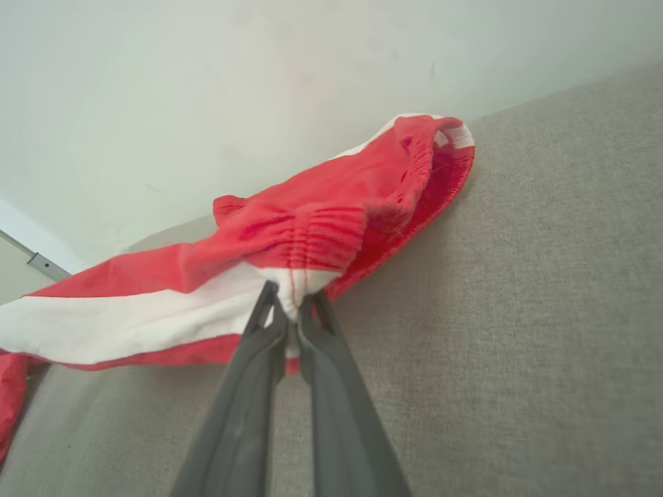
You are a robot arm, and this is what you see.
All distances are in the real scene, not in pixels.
- Euclidean distance point 648,401 to point 224,95: 53 centimetres
- Euclidean distance point 567,148 to point 283,61: 37 centimetres
- distance from camera to point 85,240: 88 centimetres
- point 567,148 camera distance: 16 centimetres
